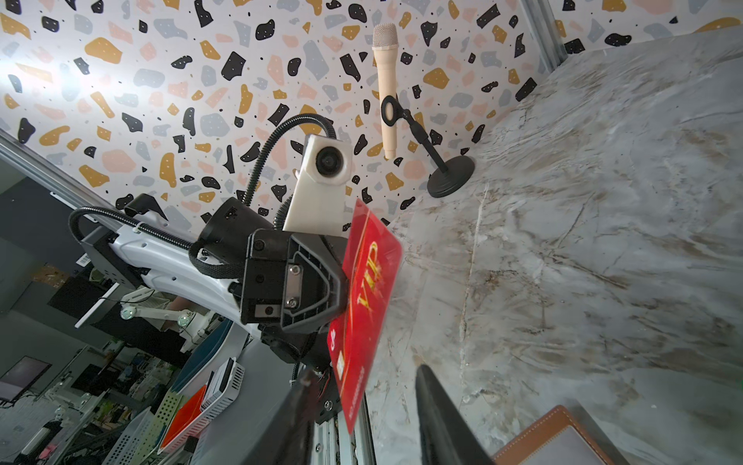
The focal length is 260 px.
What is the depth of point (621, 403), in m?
0.213
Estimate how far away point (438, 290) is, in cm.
42.2
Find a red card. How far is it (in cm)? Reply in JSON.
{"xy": [372, 259], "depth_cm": 10.5}
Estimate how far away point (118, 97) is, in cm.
55.1
